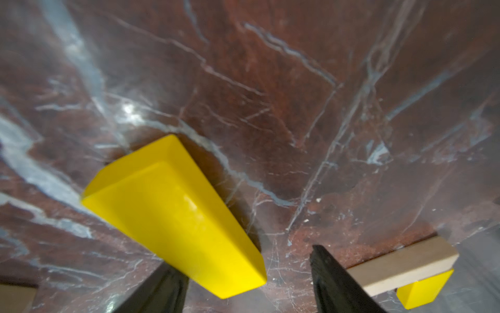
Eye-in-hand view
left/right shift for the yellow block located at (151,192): Left by 2.9 centimeters
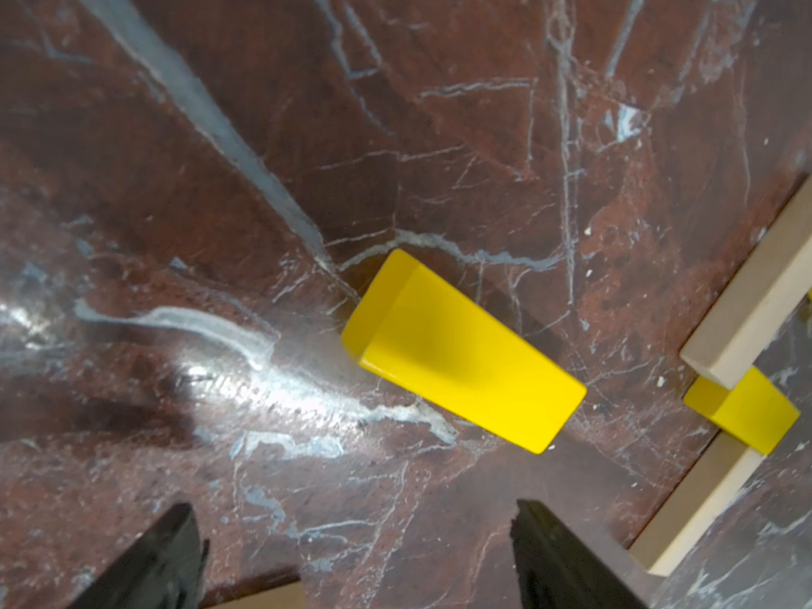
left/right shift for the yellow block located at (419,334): Right by 1.7 centimeters
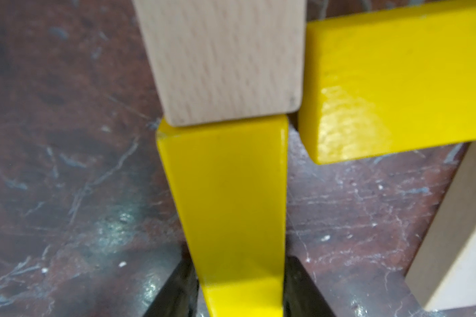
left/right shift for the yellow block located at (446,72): Right by 4.3 centimeters
